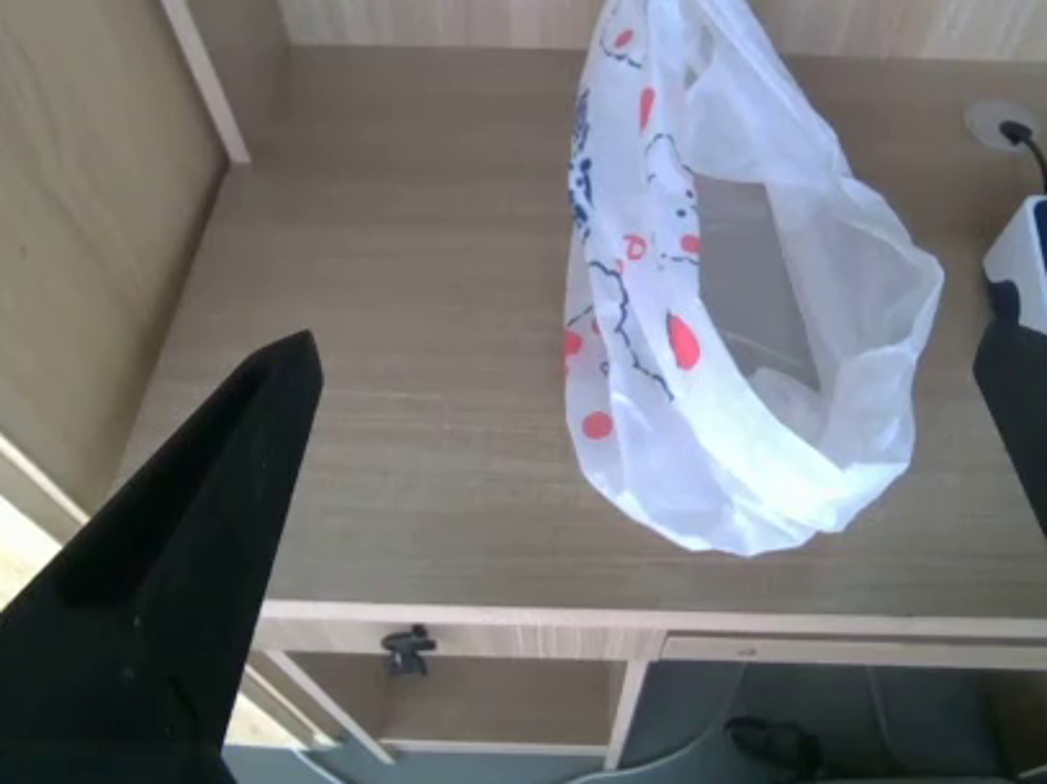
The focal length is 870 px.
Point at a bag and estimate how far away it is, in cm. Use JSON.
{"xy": [752, 281], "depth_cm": 56.4}
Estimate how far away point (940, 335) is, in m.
0.557
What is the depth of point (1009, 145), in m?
0.653
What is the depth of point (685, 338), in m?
0.413
